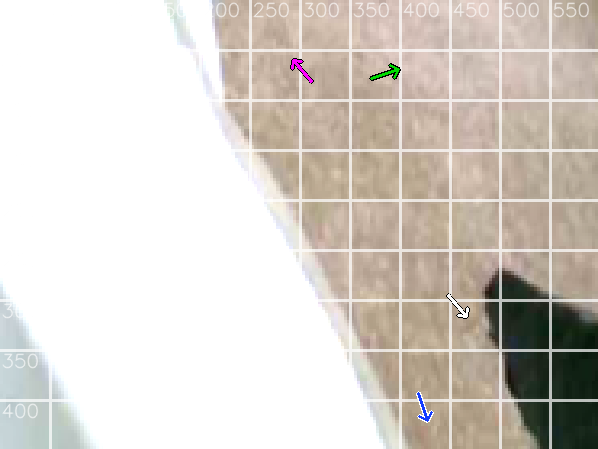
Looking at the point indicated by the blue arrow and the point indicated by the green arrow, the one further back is the point indicated by the green arrow.
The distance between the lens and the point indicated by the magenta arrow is 0.294 metres.
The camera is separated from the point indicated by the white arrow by 0.269 metres.
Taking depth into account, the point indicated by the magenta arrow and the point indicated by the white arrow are 0.104 metres apart.
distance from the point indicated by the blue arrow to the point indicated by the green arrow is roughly 0.148 metres
